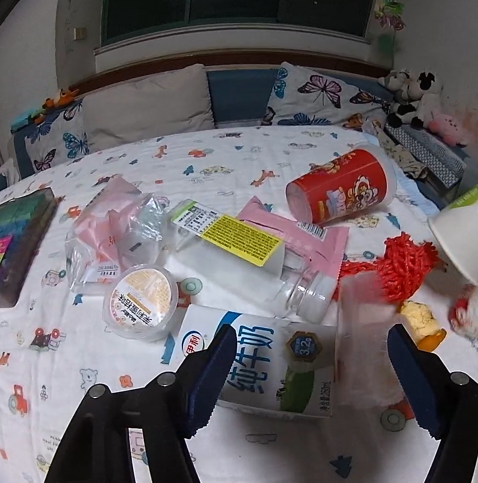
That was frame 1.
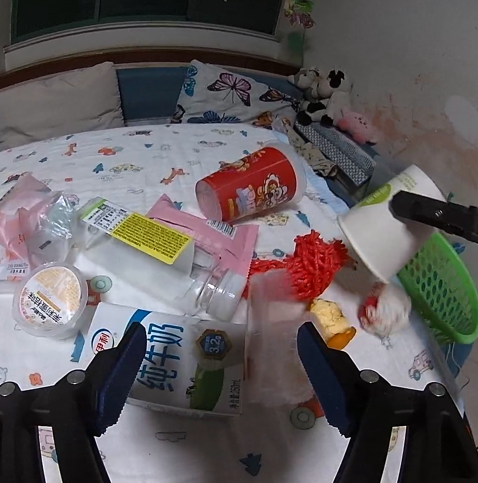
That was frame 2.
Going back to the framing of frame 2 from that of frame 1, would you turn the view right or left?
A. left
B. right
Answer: B
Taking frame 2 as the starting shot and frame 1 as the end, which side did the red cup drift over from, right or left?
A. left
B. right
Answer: A
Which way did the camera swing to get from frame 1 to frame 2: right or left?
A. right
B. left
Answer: A
